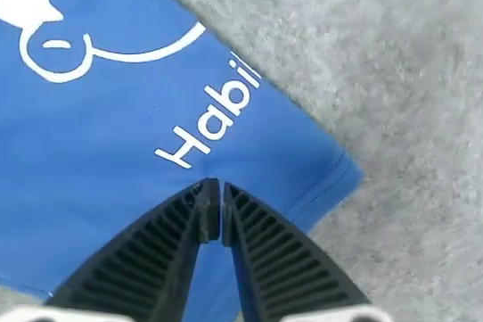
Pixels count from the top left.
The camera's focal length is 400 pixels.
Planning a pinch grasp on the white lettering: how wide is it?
1.5 cm.
